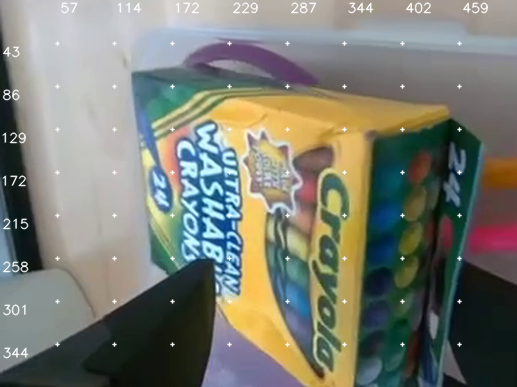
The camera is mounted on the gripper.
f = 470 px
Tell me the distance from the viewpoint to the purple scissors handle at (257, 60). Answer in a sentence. It's 0.173 metres away.
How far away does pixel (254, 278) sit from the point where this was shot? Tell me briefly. 0.137 metres or so.
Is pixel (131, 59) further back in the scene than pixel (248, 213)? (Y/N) Y
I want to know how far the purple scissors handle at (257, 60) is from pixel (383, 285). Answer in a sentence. The distance is about 0.101 metres.
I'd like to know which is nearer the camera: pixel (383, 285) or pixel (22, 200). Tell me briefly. Closer: pixel (383, 285)
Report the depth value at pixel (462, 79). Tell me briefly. 0.130 metres, roughly.
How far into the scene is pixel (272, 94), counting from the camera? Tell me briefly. About 0.124 metres.
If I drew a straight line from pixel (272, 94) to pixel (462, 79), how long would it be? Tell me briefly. Roughly 0.055 metres.
